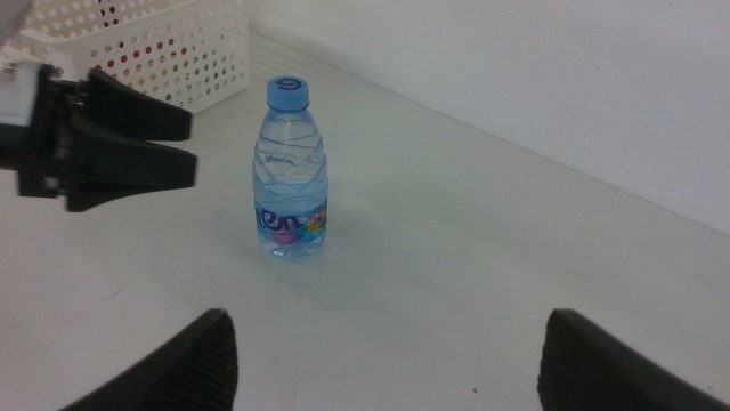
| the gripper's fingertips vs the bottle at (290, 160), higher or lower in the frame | lower |
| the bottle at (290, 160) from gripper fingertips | 294mm |
